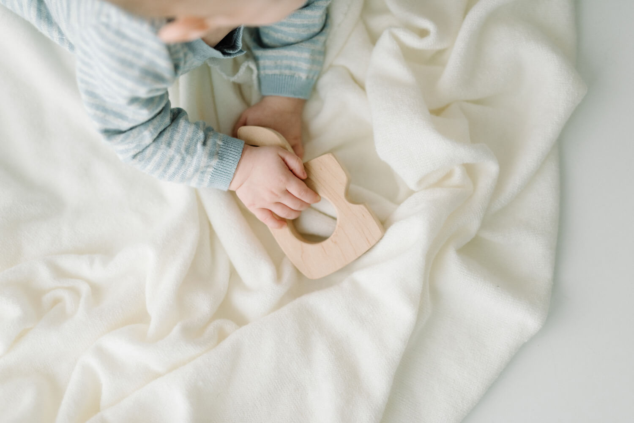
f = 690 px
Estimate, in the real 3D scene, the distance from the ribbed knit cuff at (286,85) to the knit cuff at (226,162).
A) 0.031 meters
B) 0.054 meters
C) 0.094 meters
C
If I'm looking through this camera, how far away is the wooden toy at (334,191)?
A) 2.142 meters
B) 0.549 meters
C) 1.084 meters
B
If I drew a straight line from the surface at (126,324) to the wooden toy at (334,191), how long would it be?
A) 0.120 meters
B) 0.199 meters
B
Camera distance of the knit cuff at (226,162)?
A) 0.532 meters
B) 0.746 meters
A
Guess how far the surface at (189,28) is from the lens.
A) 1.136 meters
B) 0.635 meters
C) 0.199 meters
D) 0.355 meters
D
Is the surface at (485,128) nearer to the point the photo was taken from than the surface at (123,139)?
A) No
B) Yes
A
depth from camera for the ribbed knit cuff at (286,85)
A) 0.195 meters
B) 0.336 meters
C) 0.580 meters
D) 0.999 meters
C
